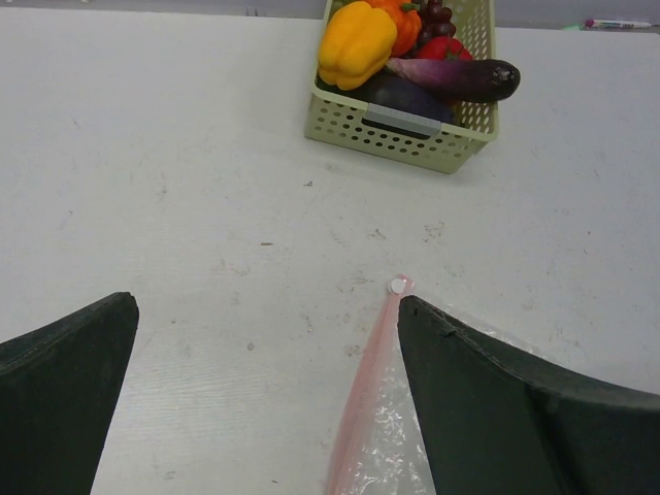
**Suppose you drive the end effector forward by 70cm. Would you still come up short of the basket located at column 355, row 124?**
no

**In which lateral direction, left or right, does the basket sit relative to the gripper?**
right

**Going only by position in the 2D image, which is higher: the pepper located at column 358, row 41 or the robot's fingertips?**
the pepper located at column 358, row 41

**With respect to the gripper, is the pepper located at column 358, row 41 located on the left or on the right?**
right

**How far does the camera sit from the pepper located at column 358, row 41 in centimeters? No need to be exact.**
about 45cm

